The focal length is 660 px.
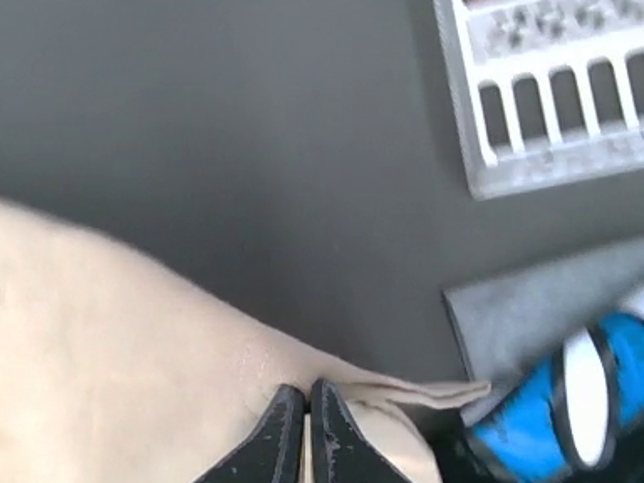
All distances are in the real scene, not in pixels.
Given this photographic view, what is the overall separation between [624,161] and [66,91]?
0.386 metres

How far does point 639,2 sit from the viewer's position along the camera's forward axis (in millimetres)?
384

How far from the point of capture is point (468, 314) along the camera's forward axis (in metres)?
0.399

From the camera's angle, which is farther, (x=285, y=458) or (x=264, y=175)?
(x=264, y=175)

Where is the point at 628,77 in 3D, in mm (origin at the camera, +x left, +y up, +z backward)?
(-195, 103, -426)

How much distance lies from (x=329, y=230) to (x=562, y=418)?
18.8cm

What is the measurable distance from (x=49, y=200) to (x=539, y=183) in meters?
0.339

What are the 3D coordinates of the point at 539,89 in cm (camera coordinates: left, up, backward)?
(-14.0, 9.7, -43.3)

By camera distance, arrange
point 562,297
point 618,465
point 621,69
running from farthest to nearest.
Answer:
point 621,69, point 562,297, point 618,465

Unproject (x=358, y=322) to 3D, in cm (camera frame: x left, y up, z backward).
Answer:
(-2.4, -5.4, -43.2)

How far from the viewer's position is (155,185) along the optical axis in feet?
1.530

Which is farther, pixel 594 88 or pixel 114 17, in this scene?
pixel 114 17

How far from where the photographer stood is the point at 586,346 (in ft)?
1.185

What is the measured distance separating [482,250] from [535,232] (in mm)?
36

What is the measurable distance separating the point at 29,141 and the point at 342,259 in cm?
24.7

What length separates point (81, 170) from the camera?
0.477 meters

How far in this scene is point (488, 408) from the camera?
37.1 centimetres

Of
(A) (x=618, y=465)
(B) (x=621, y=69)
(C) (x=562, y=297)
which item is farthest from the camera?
(B) (x=621, y=69)

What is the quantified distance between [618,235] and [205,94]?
29.1cm

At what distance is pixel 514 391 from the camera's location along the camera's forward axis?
36.9 centimetres

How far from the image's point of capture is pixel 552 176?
1.376 ft

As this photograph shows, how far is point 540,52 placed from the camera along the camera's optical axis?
16.72 inches

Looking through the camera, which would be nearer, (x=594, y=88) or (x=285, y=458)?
(x=285, y=458)
